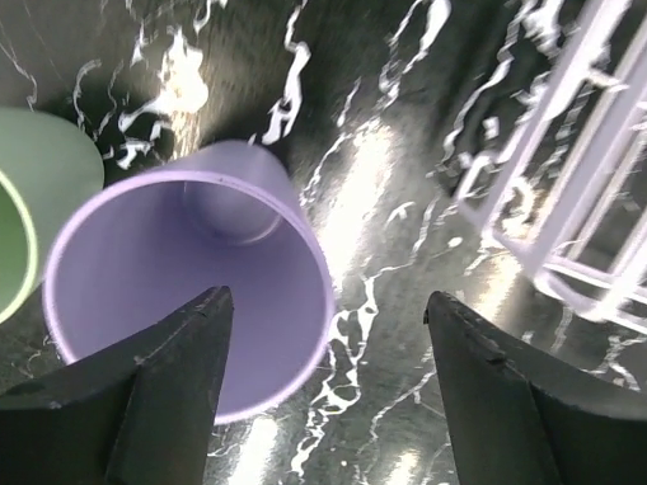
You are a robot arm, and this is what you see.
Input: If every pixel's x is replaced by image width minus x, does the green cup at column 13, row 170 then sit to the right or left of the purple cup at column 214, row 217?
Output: Right.
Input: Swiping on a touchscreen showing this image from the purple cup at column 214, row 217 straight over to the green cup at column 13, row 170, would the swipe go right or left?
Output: Left.
